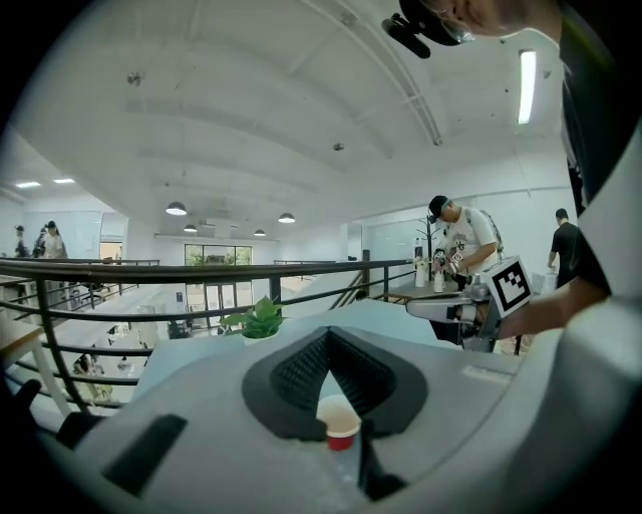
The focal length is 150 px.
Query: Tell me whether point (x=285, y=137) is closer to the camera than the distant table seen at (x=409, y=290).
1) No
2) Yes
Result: 1
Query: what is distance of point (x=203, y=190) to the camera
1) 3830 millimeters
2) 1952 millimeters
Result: 1
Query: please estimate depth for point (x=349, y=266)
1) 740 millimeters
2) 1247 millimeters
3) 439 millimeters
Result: 2
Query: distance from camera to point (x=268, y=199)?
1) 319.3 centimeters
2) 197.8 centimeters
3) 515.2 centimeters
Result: 3
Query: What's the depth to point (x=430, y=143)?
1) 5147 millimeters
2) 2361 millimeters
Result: 2
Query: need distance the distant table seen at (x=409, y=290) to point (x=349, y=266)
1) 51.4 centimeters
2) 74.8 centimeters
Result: 2
